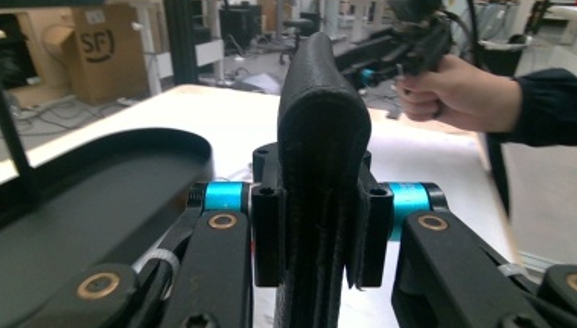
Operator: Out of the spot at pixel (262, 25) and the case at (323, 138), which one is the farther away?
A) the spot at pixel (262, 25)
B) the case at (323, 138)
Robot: A) the spot at pixel (262, 25)
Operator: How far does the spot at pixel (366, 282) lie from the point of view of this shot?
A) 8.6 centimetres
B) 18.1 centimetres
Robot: A) 8.6 centimetres
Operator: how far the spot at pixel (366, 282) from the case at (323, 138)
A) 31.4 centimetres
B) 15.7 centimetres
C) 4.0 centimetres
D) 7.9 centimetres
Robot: C) 4.0 centimetres
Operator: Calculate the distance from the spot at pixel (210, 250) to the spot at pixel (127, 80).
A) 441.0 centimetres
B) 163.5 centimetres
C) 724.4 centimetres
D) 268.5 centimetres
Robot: D) 268.5 centimetres
